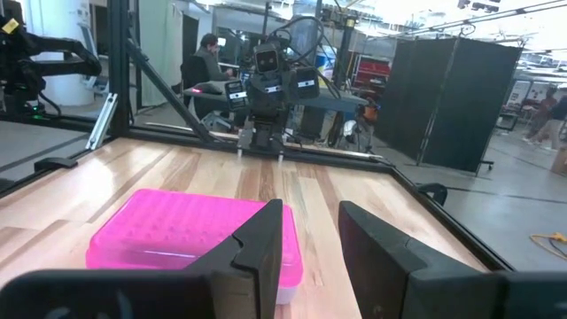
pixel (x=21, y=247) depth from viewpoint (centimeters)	32.5
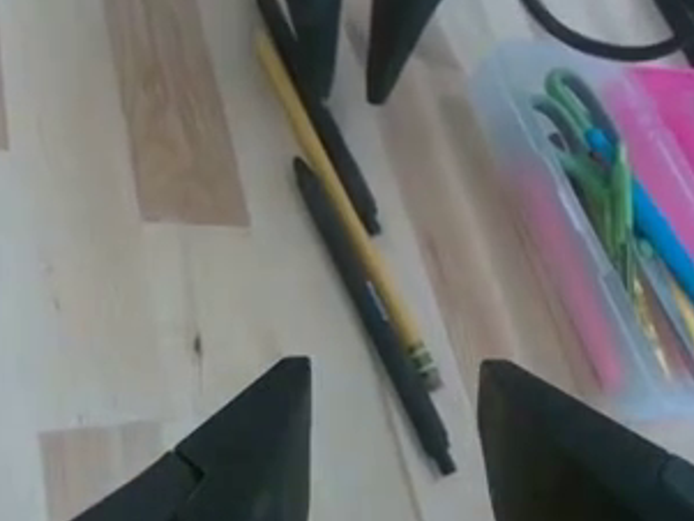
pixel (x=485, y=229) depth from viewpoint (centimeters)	38.8
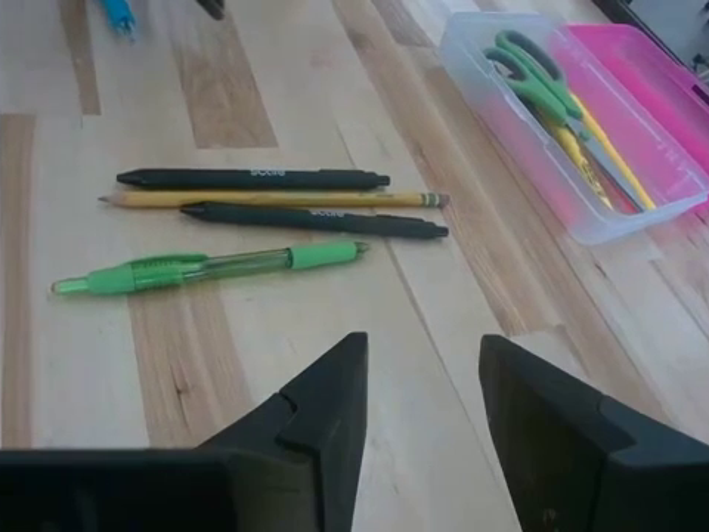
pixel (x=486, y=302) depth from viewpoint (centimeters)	26.9
